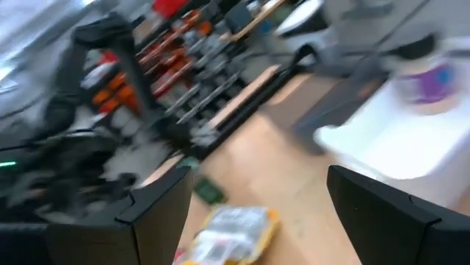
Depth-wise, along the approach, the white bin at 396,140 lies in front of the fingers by 20.2cm.
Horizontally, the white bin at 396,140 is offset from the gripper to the right.
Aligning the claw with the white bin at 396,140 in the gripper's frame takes 20.7cm to the right and 6.4cm down.
